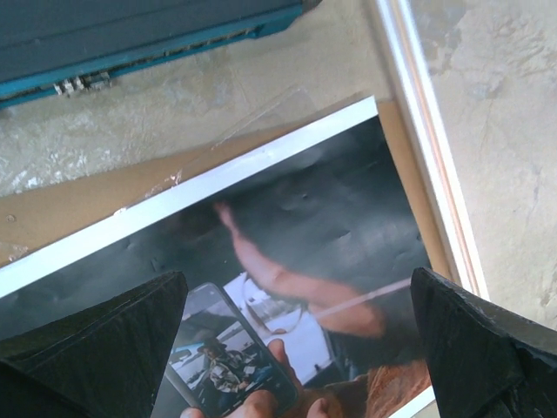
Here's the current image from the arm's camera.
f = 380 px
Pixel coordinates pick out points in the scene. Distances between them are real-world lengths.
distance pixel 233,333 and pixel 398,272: about 0.154 m
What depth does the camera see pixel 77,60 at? about 0.214 m
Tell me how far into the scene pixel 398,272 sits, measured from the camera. about 0.334 m
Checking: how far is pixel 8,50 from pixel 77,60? about 0.030 m
